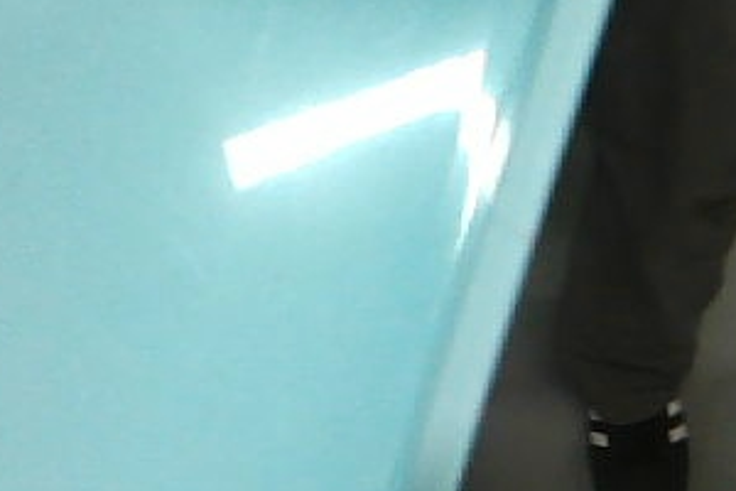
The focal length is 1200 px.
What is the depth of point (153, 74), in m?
0.193
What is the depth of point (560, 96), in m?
0.113
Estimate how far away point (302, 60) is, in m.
0.191
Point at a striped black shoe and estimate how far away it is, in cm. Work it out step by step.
Location: (636, 460)
Opposite edges: (593, 478), (688, 467)
Apparent span = sqrt((688 - 593)**2 + (478 - 467)**2) = 96 px
Actual span ~ 9.8 cm
Distance = focal length * actual span / apparent span = 1200 * 9.8 / 96 = 122.5 cm
